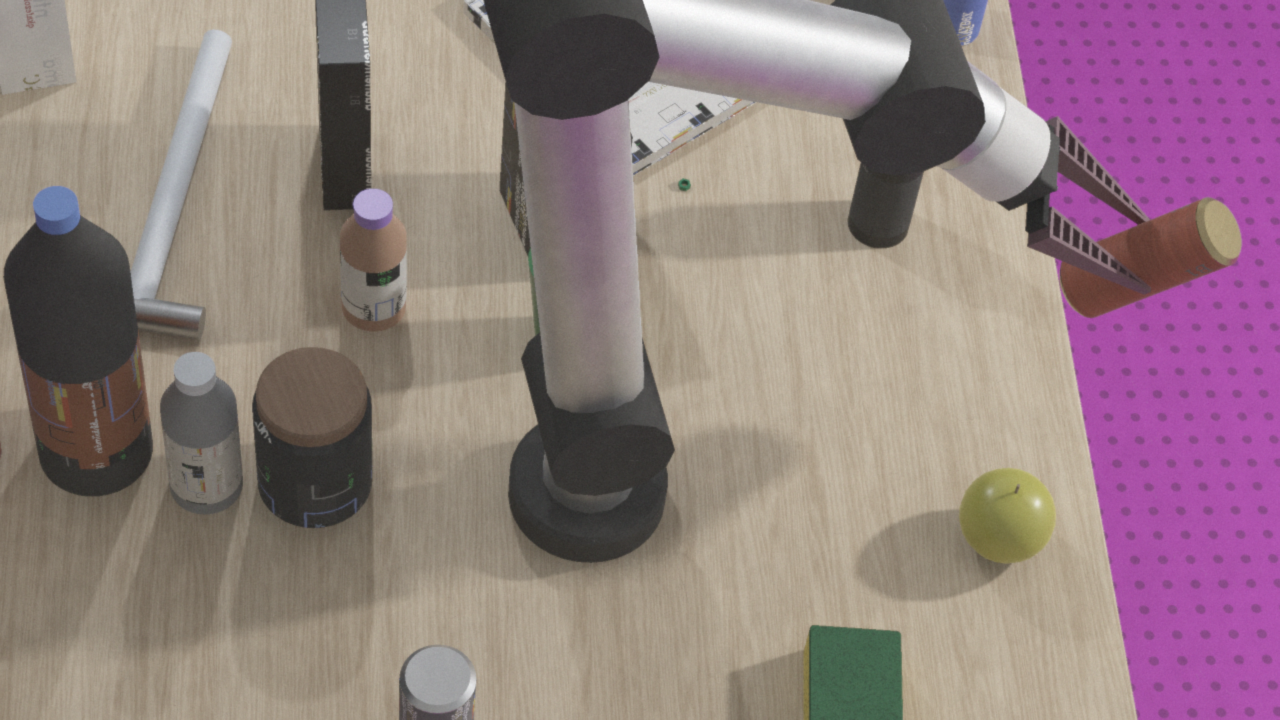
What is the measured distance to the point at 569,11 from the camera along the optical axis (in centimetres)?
155.1

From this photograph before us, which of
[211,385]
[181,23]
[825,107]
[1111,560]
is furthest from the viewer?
[1111,560]

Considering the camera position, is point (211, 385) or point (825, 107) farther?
point (211, 385)

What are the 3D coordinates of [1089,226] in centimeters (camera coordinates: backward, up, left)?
(-326.6, 16.2, -54.6)

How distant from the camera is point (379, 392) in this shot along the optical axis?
7.025 ft

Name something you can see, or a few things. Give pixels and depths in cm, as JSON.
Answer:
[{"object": "box", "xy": [343, 100], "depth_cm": 212.5}, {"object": "hammer", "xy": [174, 198], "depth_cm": 220.5}]

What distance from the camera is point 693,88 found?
1.702 metres

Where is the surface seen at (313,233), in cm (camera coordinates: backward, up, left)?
(-222.5, 10.5, 27.0)

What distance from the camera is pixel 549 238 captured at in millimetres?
1766

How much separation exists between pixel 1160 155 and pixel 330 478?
1.632 m

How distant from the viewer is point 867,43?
1.776 m

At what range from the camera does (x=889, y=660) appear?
6.549 feet

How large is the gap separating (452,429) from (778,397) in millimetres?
264

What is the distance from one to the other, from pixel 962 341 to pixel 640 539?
0.340 meters

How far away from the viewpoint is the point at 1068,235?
6.334 ft

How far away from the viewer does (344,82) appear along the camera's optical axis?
6.913ft

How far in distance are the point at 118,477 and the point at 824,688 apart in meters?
0.561

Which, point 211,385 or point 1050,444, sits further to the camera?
point 1050,444
